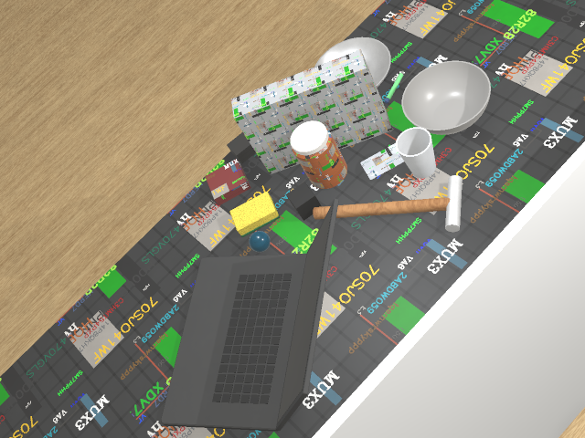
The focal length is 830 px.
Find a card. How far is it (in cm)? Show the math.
Pixel: (382, 161)
Opposite edges: (366, 171), (398, 153)
Size in pixels = √((398 - 366)² + (171 - 153)²) = 37 px
True size ≈ 7.4 cm
Distance = focal length · true size / size in pixels = 830 · 7.4 / 37 = 166.0 cm
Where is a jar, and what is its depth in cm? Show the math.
Pixel: (318, 154)
Opposite edges: (302, 124), (334, 186)
Size in pixels = √((334 - 302)² + (186 - 124)²) = 70 px
True size ≈ 14.4 cm
Distance = focal length · true size / size in pixels = 830 · 14.4 / 70 = 170.7 cm
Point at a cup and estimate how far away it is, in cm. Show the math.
Pixel: (414, 146)
Opposite edges: (411, 127), (419, 177)
Size in pixels = √((419 - 411)² + (177 - 127)²) = 51 px
True size ≈ 9.8 cm
Distance = focal length · true size / size in pixels = 830 · 9.8 / 51 = 159.5 cm
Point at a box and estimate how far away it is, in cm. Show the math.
Pixel: (312, 99)
Opposite edges: (248, 139), (376, 89)
Size in pixels = √((376 - 248)² + (139 - 89)²) = 137 px
True size ≈ 27.6 cm
Distance = focal length · true size / size in pixels = 830 · 27.6 / 137 = 167.2 cm
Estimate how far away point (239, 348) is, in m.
1.552
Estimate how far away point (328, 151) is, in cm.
161.4
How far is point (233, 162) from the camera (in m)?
1.796
